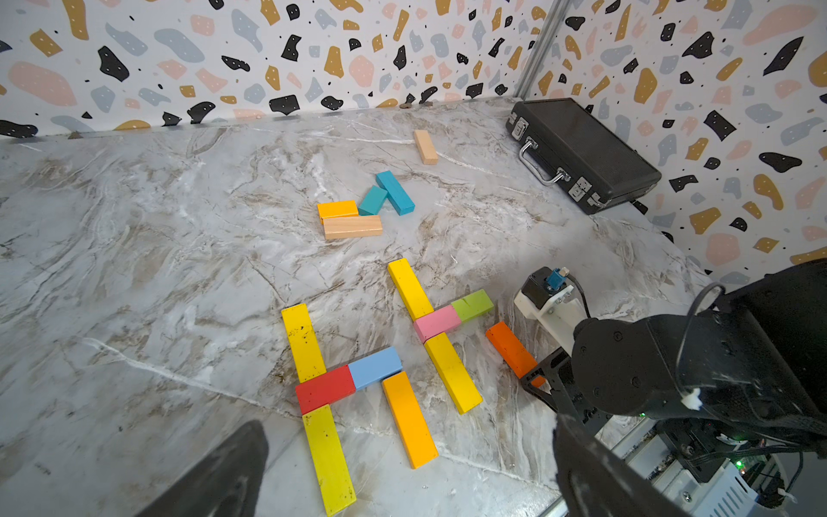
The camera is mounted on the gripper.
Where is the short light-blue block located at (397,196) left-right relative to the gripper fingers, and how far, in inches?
left by 0.7

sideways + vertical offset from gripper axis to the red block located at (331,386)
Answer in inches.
left by 3.3, down by 6.6

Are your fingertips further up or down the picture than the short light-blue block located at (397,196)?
down

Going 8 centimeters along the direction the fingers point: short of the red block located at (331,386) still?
yes

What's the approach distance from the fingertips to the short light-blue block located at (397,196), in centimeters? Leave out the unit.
43.9

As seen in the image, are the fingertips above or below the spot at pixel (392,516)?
above

